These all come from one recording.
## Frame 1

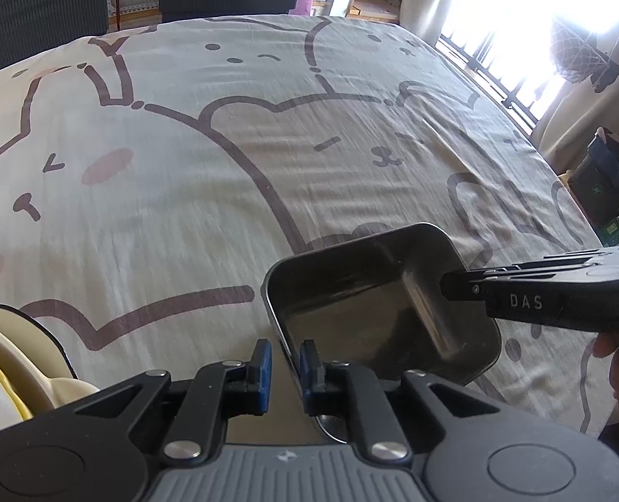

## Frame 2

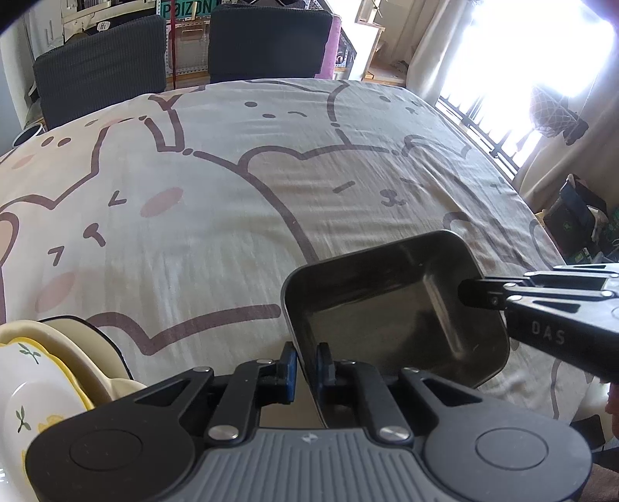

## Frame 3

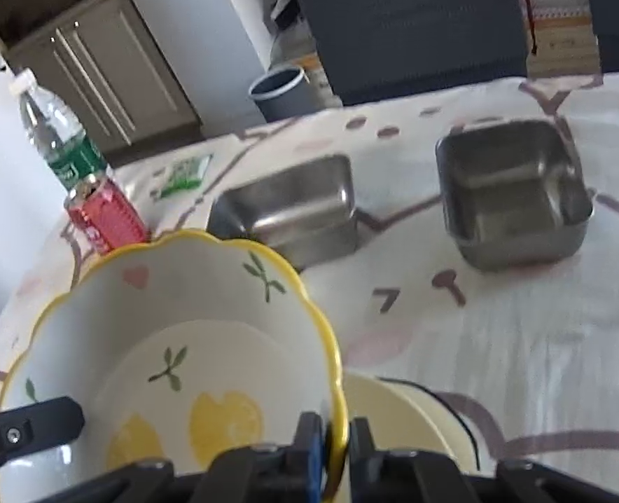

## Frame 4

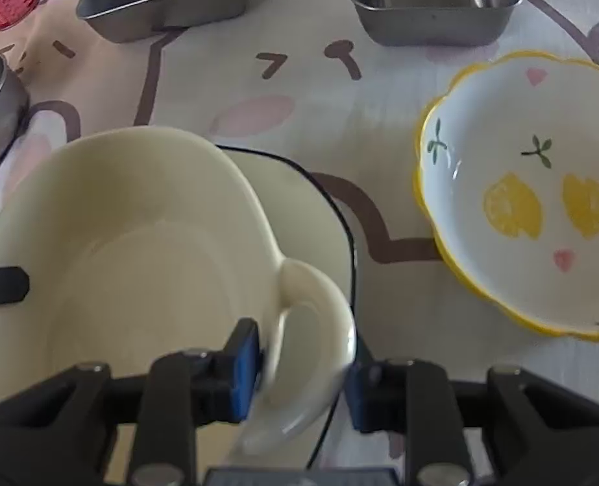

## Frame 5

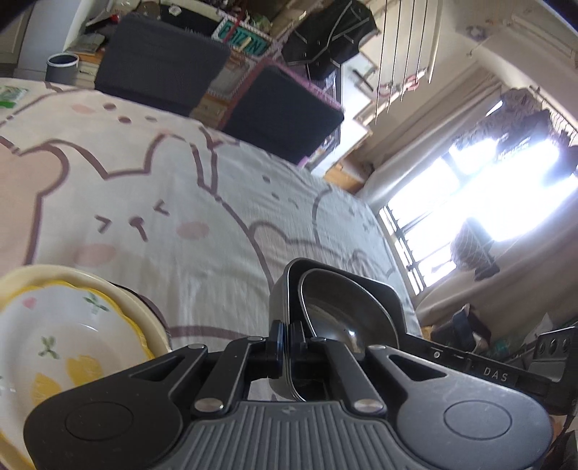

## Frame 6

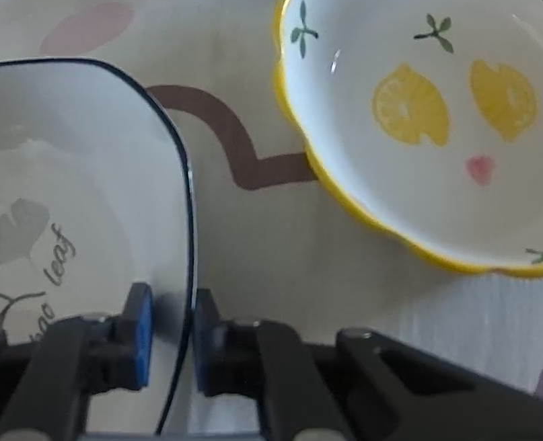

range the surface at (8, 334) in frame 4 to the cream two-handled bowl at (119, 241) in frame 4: 6.9 centimeters.
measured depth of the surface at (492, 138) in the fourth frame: 24.4 centimeters.
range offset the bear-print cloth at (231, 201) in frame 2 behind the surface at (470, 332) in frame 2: 9.2 centimeters.
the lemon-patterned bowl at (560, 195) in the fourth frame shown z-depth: 22.7 centimeters.
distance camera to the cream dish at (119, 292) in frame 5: 18.8 centimeters.
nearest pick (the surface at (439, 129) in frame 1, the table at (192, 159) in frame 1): The table at (192, 159) in frame 1.
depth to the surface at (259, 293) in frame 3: 18.1 centimeters.
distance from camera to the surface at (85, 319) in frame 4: 20.1 centimeters.
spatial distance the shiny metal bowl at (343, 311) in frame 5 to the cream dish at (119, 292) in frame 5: 18.8 centimeters.
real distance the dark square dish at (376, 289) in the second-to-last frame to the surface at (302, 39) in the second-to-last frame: 189.3 centimeters.
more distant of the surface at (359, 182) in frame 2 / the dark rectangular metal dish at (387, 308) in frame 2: The surface at (359, 182) in frame 2.
